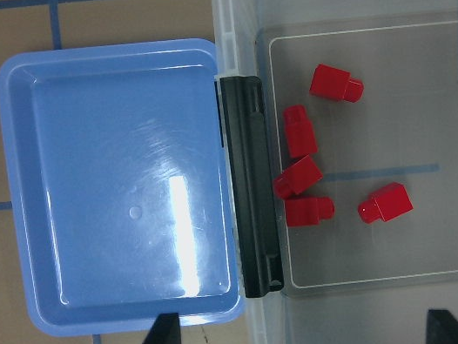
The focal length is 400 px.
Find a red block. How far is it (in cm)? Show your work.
Pixel: (387, 203)
Edge pixels: (360, 215), (407, 193)
Span in the image = sqrt((407 - 360)**2 + (215 - 193)**2) = 52 px
Actual span ~ 5.8 cm
Distance = focal length * actual span / span in the image = 400 * 5.8 / 52 = 44.6 cm
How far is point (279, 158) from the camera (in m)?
0.489
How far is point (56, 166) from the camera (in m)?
0.491
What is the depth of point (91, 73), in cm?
48.0
